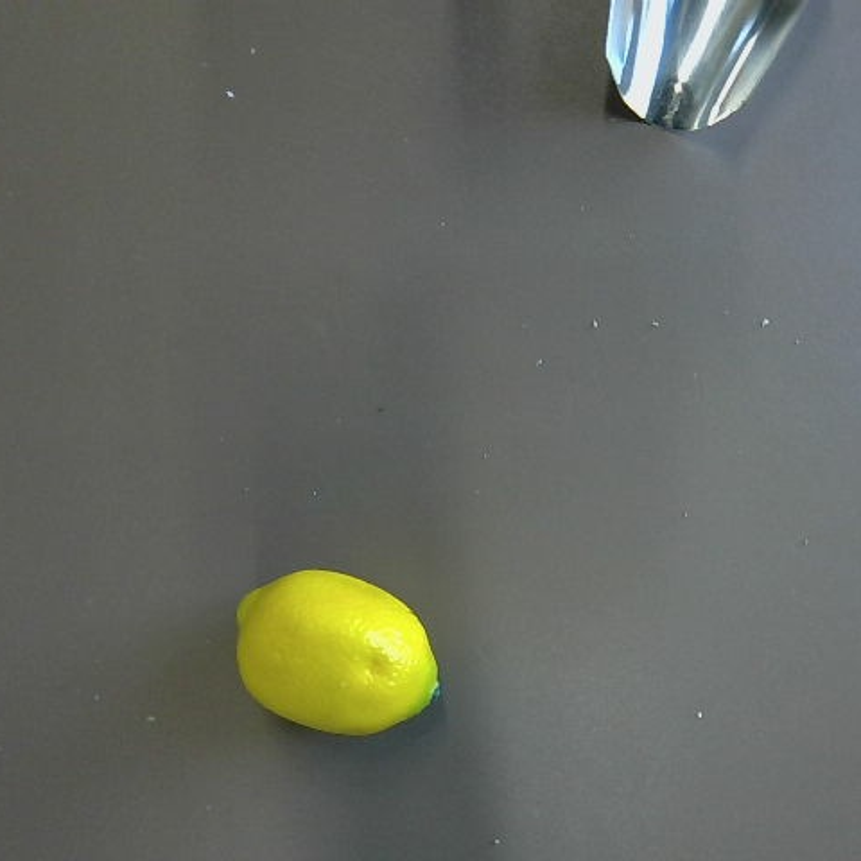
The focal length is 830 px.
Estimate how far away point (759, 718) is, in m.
0.393
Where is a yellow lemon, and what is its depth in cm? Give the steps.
Position in the image: (332, 653)
Opposite edges: (237, 652), (431, 652)
Apparent size = 431 - 237 = 194 px
Actual size ≈ 8.2 cm
Distance from the camera = focal length * actual size / apparent size = 830 * 8.2 / 194 = 35.1 cm
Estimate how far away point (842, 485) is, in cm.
39.3
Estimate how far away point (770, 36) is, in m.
0.374
